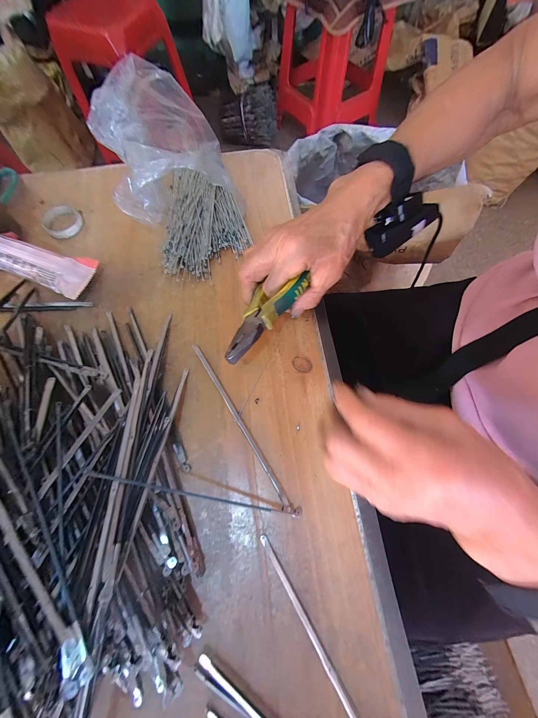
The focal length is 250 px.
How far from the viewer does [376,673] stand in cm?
18.2

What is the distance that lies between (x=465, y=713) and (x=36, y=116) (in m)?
2.258

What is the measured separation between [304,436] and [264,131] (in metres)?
1.601

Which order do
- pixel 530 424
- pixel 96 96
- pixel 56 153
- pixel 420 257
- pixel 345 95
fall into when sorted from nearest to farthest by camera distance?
pixel 530 424
pixel 96 96
pixel 420 257
pixel 56 153
pixel 345 95

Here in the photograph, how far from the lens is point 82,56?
2.870ft

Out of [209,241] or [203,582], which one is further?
[209,241]

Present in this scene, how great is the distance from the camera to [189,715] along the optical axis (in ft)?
0.578

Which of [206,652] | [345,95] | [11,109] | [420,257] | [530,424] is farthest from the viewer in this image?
[345,95]

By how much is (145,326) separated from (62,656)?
24.8 cm

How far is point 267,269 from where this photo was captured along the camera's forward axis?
0.244m

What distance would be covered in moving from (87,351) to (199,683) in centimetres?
29.1

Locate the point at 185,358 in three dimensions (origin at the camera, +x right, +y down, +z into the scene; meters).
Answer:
(-0.088, -0.001, 0.268)

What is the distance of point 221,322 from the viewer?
0.280 meters

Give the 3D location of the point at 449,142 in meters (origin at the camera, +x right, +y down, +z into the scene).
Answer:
(0.169, -0.203, 0.239)

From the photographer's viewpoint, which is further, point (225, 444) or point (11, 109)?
point (11, 109)

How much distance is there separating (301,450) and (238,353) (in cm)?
10.7

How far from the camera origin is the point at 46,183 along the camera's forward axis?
35.9 centimetres

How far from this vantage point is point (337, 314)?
0.396 meters

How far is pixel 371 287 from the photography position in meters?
0.624

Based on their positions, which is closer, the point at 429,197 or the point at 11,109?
the point at 429,197

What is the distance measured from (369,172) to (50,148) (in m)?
1.567

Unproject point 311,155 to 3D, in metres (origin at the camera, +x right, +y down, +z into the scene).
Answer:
(0.094, -0.446, 0.558)

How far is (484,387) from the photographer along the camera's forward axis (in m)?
0.250
